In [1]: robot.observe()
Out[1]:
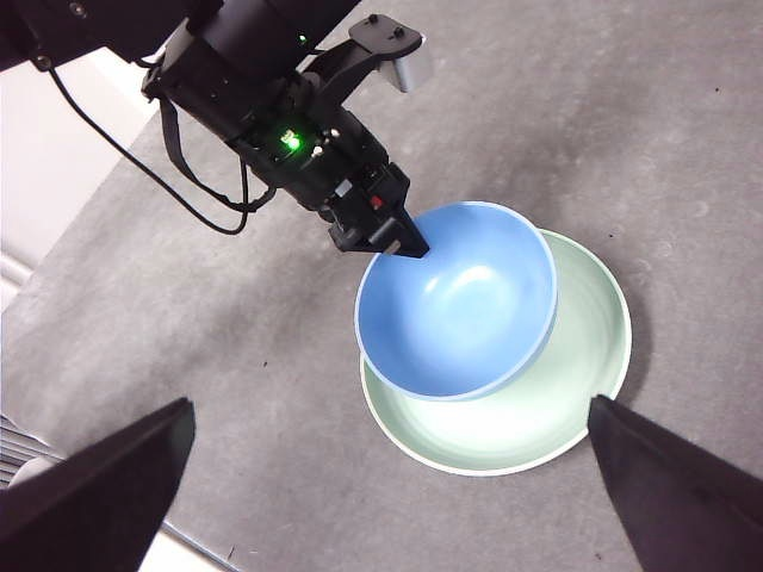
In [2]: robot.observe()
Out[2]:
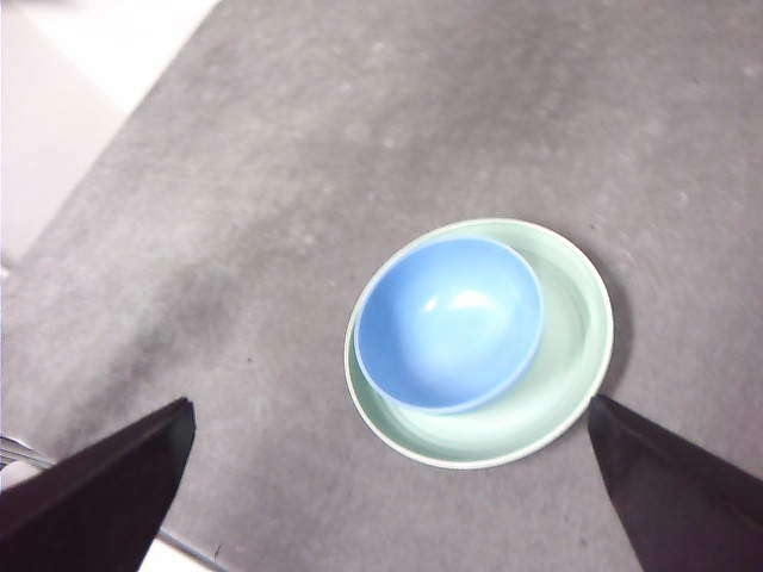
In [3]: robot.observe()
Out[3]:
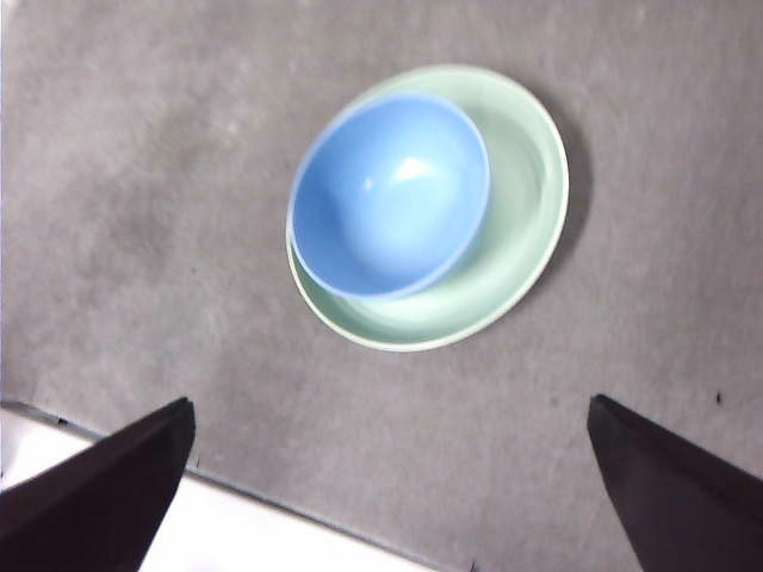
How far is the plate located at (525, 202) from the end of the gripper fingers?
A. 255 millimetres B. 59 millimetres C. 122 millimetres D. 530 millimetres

A

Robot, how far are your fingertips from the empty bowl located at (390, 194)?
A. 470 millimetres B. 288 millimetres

B

